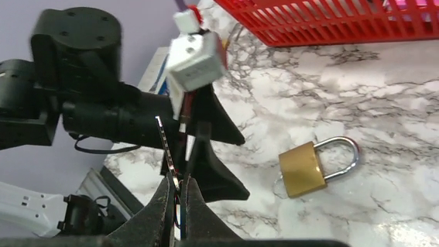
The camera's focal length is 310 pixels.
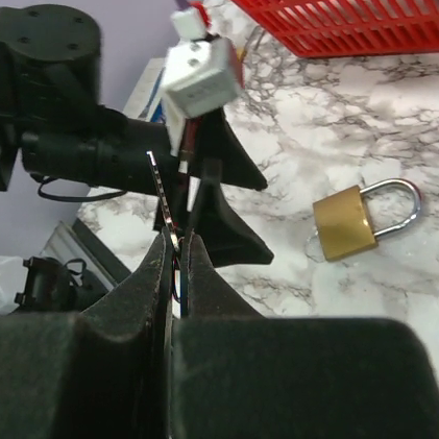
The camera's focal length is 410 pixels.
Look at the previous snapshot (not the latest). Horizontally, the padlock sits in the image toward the right.
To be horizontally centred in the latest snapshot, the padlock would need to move left.
